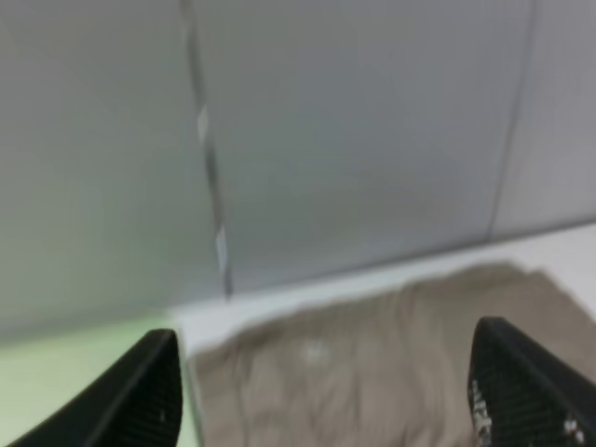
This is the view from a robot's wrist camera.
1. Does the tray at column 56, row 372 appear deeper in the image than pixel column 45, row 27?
yes
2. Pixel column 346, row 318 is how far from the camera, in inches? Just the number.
26.3
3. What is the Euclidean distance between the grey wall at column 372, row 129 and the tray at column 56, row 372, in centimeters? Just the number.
43.0
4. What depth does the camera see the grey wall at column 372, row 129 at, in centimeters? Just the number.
61.7
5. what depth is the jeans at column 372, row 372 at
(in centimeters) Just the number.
59.8
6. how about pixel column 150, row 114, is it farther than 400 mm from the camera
yes
